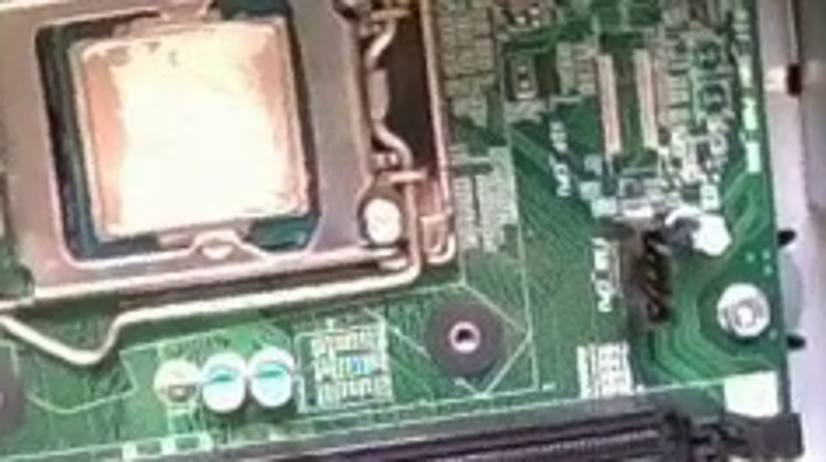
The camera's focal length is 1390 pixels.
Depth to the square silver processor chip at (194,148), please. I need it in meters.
0.207

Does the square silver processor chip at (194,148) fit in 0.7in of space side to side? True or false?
False.

